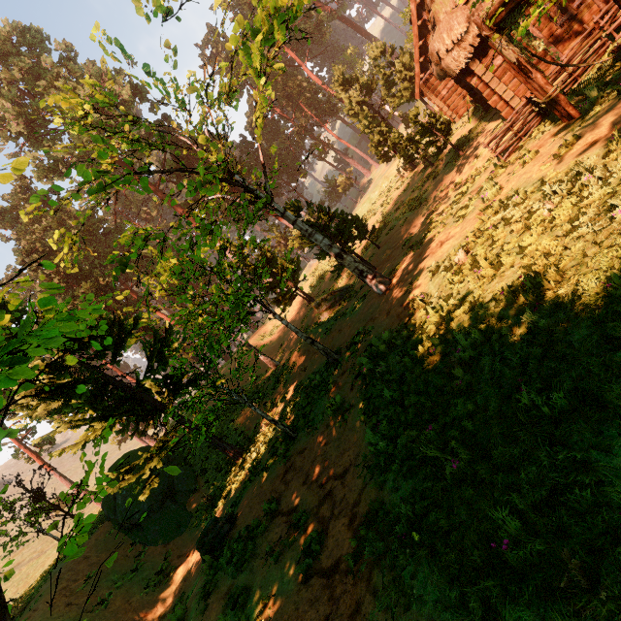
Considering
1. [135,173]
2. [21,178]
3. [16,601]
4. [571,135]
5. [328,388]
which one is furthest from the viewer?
[21,178]

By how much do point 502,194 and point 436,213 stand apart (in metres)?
5.76

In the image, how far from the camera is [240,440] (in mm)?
17984

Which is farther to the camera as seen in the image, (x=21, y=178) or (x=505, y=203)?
(x=21, y=178)

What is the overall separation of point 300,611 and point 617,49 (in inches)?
586

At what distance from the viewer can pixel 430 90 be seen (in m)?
21.4

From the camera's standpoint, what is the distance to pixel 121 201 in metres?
57.9

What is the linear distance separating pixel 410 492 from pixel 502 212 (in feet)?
22.8

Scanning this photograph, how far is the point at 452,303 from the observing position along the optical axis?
25.0ft

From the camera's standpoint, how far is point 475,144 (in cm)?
1583

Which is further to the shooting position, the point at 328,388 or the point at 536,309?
the point at 328,388

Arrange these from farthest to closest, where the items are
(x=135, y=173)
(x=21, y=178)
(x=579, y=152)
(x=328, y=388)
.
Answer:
(x=21, y=178)
(x=328, y=388)
(x=135, y=173)
(x=579, y=152)

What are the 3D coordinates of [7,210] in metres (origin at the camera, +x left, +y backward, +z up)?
(39.58, -40.53, 13.11)

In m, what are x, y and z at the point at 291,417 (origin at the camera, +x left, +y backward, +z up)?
(0.79, -13.00, -4.49)

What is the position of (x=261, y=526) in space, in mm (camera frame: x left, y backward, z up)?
(1359, -8609, -5986)

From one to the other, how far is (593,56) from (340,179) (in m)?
42.8

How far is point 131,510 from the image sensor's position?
16.1m

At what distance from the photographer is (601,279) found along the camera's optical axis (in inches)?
168

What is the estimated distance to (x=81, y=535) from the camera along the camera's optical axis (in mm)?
3822

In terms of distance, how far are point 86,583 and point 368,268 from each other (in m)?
17.9

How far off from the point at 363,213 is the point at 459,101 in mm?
17280

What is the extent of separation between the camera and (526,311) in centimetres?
527
